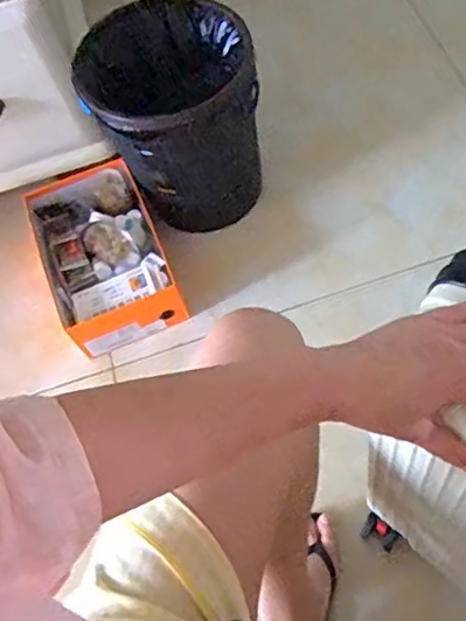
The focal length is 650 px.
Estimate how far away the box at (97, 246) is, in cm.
107.2
